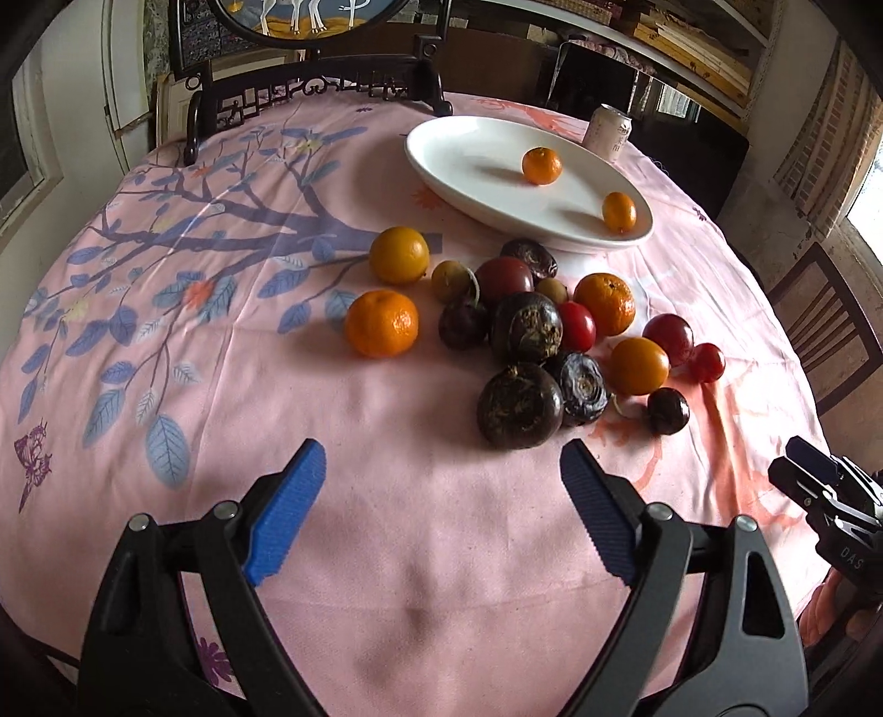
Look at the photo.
Q: Looking at the picture, what's the actual width of the tangerine at x=381, y=322?
A: I'd estimate 3.8 cm.
Q: Using depth, how far is the white oval plate at x=467, y=160 from the red tomato-like fruit at x=669, y=332?
A: Roughly 26.2 cm in a straight line.
Q: I'm wondering how far the tangerine at x=381, y=322 is from the orange-yellow fruit at x=541, y=165.
A: Just about 25.5 cm.
Q: I'm trying to figure out if the tangerine at x=381, y=322 or the orange-yellow fruit at x=541, y=165 is closer to the camera. Which?
A: Going with the tangerine.
